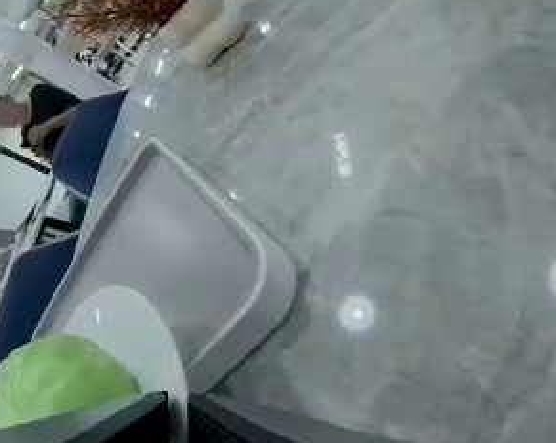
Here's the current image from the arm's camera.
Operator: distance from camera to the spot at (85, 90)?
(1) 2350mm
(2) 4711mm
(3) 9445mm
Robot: 1
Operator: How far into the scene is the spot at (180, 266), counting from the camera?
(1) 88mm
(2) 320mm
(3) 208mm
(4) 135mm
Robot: 3
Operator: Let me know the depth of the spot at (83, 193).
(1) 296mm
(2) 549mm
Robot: 2
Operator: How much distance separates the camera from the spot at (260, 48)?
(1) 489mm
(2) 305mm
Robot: 2
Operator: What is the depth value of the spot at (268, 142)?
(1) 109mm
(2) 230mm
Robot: 2
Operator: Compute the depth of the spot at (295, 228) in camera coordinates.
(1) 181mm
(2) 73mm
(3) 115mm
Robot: 1
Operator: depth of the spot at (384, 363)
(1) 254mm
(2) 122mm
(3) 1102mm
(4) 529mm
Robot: 2
